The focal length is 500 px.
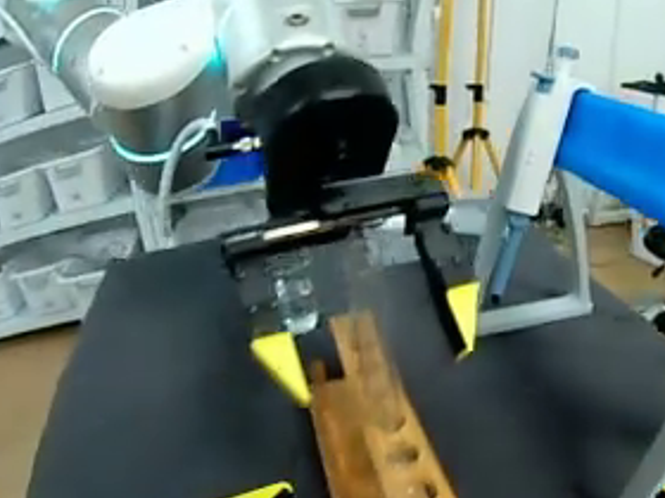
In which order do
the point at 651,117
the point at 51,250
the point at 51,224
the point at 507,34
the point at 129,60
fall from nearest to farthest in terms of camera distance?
the point at 651,117 → the point at 129,60 → the point at 51,224 → the point at 51,250 → the point at 507,34

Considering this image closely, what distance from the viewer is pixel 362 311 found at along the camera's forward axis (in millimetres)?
265

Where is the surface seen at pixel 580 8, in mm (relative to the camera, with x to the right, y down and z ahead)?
(1260, -1404, 2324)

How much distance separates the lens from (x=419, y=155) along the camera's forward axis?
6.697 feet

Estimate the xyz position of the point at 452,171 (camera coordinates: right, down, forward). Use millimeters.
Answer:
(456, -306, 1906)

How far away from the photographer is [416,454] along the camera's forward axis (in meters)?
0.279

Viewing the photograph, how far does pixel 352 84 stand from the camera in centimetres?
23.1

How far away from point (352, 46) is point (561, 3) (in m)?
1.378

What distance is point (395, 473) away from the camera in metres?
0.265

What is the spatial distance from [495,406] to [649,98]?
7.270ft

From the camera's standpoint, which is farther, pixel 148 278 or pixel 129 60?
pixel 148 278

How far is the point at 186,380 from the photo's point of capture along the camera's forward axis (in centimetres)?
50.8

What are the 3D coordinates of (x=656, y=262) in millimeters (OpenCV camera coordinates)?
(1564, 29, 2081)

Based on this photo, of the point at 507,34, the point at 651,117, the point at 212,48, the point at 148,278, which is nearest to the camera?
the point at 651,117

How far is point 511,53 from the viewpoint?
2.392m

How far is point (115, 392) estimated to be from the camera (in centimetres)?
50.3

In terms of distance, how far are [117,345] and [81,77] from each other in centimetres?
31.6

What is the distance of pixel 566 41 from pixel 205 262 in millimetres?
2473

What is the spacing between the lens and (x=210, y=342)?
0.567 metres

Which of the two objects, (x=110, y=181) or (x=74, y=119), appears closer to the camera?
(x=110, y=181)

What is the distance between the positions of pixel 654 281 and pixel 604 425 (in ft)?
6.692

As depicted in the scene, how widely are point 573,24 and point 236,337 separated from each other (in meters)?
2.642

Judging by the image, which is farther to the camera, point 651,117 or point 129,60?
point 129,60
